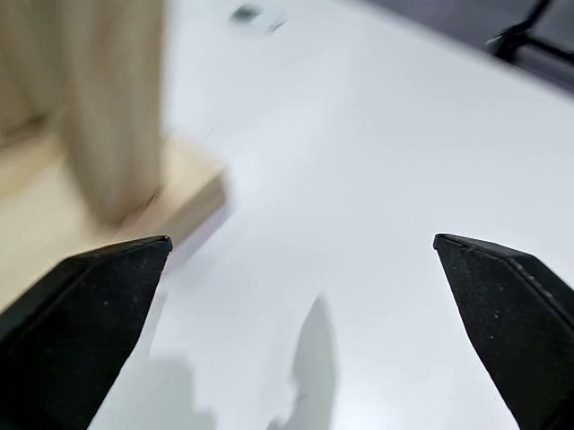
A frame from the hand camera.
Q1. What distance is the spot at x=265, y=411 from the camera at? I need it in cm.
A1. The spot at x=265, y=411 sits about 13.3 cm away.

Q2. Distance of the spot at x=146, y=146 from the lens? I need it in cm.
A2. 12.7 cm, roughly.

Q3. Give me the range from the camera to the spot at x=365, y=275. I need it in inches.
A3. Maybe 6.8 in.

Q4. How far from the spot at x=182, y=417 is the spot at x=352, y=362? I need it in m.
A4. Straight line: 0.087 m.

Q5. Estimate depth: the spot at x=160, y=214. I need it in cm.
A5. 15.1 cm.

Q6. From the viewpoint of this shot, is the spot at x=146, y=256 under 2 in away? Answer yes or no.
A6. No.

